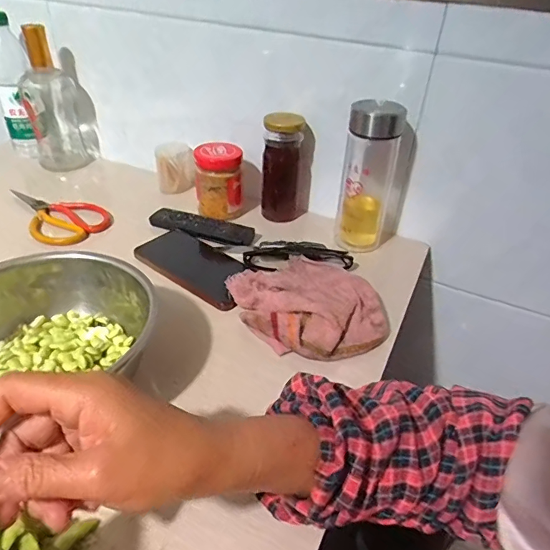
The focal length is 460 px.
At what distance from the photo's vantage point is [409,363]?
788 millimetres

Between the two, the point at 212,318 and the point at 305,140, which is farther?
the point at 305,140

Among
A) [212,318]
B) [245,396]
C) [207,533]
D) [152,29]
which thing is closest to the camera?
[207,533]

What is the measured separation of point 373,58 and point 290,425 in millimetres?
460

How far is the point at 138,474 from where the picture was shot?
22.5cm

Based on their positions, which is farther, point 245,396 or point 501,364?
point 501,364

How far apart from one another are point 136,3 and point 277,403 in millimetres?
661

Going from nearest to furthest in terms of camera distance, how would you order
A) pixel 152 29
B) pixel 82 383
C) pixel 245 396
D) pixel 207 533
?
pixel 82 383 < pixel 207 533 < pixel 245 396 < pixel 152 29

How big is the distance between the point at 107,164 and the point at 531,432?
77.0 centimetres

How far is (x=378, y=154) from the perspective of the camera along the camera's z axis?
0.570 meters

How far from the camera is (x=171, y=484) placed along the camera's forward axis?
231mm

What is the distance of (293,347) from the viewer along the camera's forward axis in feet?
1.482

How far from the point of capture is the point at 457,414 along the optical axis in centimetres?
35.3

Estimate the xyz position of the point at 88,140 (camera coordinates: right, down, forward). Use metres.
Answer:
(-0.338, -0.244, 0.827)

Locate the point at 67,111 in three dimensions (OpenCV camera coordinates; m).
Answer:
(-0.356, -0.280, 0.781)

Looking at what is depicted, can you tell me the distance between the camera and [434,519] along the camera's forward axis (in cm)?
33.2

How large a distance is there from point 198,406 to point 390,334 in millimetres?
210

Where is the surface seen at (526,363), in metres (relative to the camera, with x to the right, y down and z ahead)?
(0.390, 0.137, 0.707)

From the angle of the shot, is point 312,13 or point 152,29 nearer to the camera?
point 312,13

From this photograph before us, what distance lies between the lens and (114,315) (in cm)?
49.0

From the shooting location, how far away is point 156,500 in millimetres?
227

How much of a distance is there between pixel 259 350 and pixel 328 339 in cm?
7.2

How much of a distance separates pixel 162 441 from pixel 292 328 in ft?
0.777
